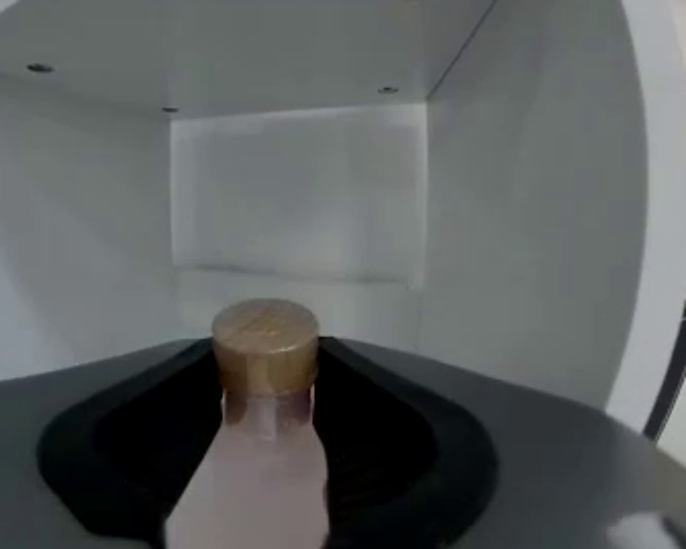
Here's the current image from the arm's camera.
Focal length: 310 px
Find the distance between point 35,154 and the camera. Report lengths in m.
0.129 metres.
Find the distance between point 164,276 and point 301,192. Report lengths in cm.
My estimate is 17.1 centimetres.
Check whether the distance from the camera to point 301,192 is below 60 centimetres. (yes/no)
yes
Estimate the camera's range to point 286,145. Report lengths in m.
Looks like 0.260 metres.
